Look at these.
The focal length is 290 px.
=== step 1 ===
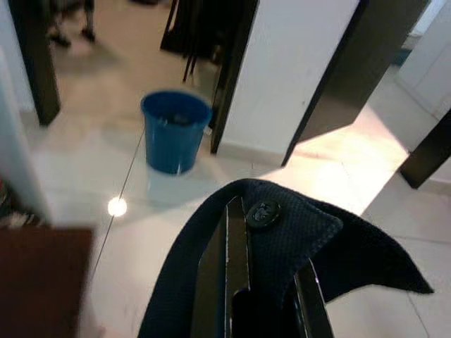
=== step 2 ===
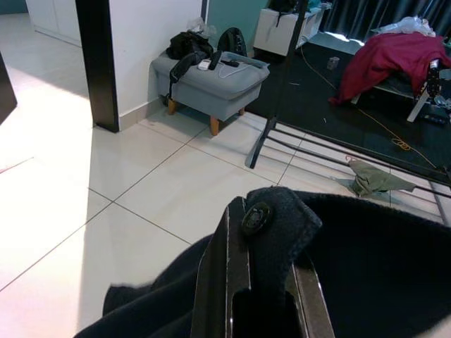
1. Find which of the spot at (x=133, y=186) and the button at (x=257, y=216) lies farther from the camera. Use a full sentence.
Comparing the spot at (x=133, y=186) with the button at (x=257, y=216), the object at greater depth is the spot at (x=133, y=186).
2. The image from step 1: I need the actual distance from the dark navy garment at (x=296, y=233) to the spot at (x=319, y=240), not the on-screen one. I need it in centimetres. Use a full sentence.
A straight line from the dark navy garment at (x=296, y=233) to the spot at (x=319, y=240) would be 0.6 cm long.
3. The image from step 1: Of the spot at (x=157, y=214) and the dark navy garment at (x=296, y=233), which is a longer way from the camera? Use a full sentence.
Comparing how far the spot at (x=157, y=214) and the dark navy garment at (x=296, y=233) are from the camera, the farther is the spot at (x=157, y=214).
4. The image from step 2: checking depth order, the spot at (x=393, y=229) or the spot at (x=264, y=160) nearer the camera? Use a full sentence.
Of the spot at (x=393, y=229) and the spot at (x=264, y=160), the camera is closer to the spot at (x=393, y=229).
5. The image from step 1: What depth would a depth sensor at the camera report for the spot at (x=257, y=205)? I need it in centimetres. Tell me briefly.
The depth of the spot at (x=257, y=205) is 8.7 cm.
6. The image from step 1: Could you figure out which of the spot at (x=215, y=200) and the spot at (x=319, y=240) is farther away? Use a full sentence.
Of the spot at (x=215, y=200) and the spot at (x=319, y=240), the more distant from the viewpoint is the spot at (x=215, y=200).
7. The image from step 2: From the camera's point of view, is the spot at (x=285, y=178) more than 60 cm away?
Yep
